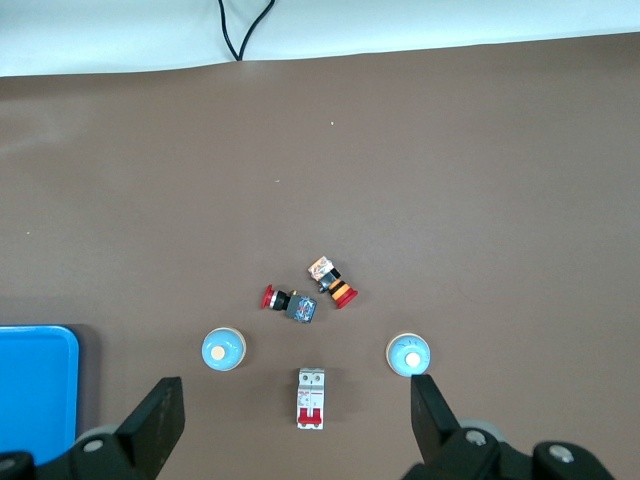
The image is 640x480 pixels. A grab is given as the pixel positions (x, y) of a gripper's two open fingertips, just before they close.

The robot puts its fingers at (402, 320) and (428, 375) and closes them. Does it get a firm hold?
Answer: Yes

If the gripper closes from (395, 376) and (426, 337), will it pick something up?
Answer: Yes

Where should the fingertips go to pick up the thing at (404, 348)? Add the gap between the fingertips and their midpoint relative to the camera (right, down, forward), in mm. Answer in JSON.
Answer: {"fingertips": [[387, 373], [423, 331]], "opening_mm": 83, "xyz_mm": [124, 165, 575]}

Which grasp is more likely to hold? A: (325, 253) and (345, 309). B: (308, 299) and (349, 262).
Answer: A

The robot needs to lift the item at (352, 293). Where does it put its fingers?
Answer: [[309, 264], [351, 304]]

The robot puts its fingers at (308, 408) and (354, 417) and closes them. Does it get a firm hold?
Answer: No

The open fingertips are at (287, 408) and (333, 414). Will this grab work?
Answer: Yes

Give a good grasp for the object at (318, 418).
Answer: [[292, 393], [330, 393]]

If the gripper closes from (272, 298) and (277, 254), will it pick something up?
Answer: No

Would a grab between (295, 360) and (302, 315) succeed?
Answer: No

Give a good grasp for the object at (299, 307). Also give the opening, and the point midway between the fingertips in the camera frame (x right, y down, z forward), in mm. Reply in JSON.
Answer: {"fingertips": [[284, 319], [297, 283]], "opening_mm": 57, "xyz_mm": [-47, 91, 586]}

